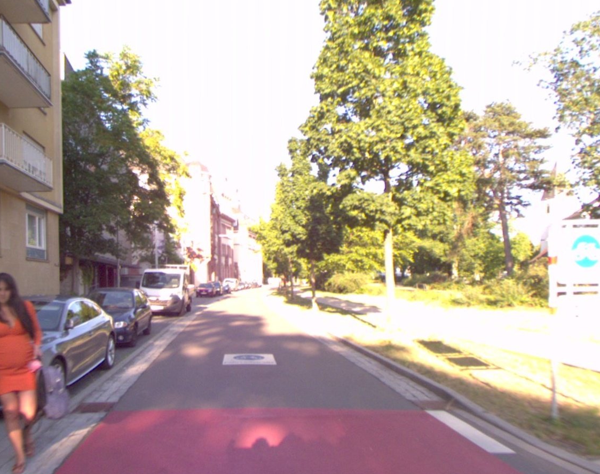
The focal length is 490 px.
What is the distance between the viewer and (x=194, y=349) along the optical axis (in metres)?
11.4

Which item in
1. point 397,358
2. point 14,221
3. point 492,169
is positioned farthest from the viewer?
point 492,169

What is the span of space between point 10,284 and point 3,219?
2155 mm

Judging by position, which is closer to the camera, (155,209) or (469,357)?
(469,357)

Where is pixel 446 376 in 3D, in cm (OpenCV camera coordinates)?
(234, 235, 836)

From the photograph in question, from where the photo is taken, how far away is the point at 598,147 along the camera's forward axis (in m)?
39.8

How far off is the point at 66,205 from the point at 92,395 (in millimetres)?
17958

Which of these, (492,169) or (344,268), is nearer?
(344,268)

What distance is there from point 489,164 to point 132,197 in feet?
141

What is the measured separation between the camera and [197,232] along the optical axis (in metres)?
73.0

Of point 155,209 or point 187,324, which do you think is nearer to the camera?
point 187,324

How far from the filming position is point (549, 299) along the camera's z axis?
20217 mm

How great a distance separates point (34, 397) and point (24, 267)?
48.1 ft

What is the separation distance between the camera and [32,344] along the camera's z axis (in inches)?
157

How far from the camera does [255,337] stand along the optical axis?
13488 millimetres

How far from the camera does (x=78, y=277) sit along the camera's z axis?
22994 millimetres

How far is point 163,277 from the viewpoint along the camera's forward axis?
23.2 m

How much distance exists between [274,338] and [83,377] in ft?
22.4

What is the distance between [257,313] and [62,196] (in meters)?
10.2

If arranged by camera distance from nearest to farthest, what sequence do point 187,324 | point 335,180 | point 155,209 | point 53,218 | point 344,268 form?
1. point 335,180
2. point 187,324
3. point 53,218
4. point 155,209
5. point 344,268

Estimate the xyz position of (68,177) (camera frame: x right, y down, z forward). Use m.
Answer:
(-10.99, -2.79, 21.76)

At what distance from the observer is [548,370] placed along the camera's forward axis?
883 cm

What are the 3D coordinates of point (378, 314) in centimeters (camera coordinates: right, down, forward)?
(307, 329, 2086)
